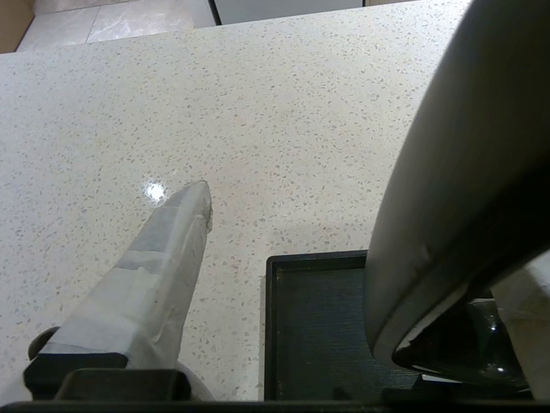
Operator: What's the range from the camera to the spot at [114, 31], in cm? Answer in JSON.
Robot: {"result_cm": 215}
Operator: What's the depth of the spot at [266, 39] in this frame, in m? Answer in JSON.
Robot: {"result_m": 0.44}
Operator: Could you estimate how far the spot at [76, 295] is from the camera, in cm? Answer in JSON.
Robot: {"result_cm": 30}
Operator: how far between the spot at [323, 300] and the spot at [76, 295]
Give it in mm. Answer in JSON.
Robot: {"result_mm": 193}
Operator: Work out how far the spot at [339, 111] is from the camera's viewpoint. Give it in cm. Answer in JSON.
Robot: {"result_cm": 37}
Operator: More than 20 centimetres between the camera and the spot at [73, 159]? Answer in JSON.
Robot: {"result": true}
